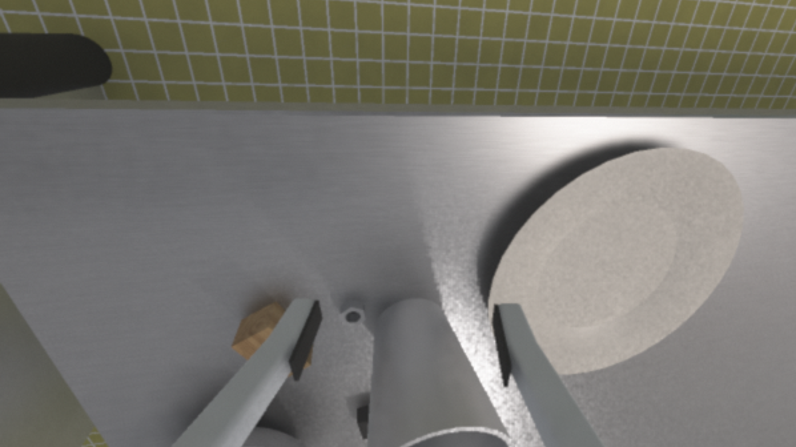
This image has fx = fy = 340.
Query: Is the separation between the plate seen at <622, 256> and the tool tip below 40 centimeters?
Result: Yes.
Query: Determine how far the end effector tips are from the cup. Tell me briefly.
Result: 6.7 centimeters from the fingertips.
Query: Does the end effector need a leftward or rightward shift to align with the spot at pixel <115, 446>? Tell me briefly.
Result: Confirmed: left.
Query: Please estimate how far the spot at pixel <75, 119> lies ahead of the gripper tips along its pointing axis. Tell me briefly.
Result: 5.6 centimeters ahead.
